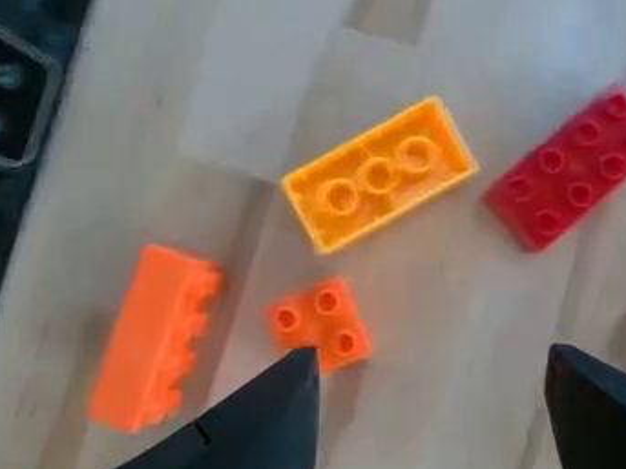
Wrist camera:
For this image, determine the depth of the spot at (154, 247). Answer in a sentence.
The spot at (154, 247) appears at a camera distance of 21.4 centimetres.

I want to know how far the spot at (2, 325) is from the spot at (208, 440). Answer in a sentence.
The distance from the spot at (2, 325) to the spot at (208, 440) is 21.3 centimetres.

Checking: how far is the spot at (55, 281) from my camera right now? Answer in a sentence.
Looking through the camera, the spot at (55, 281) is about 25.0 centimetres away.

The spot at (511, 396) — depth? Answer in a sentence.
The estimated depth of the spot at (511, 396) from the camera is 22.4 centimetres.

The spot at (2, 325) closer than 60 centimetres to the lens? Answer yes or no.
Yes.

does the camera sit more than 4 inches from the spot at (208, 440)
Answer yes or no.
No.

